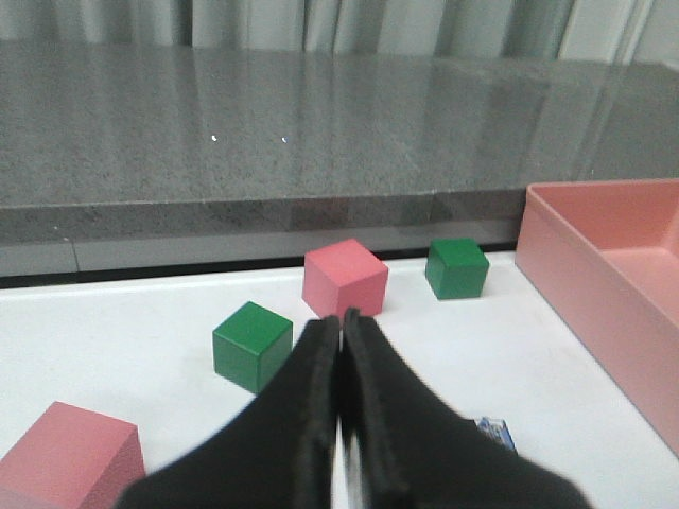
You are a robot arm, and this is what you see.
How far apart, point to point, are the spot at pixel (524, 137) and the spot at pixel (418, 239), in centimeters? 25.1 centimeters
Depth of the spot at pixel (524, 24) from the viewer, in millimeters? 1204 millimeters
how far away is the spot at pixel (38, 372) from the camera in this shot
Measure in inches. 17.3 inches
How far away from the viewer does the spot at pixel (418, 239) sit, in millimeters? 599 millimeters
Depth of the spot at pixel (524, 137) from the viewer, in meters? 0.726 meters
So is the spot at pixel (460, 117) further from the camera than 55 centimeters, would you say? yes
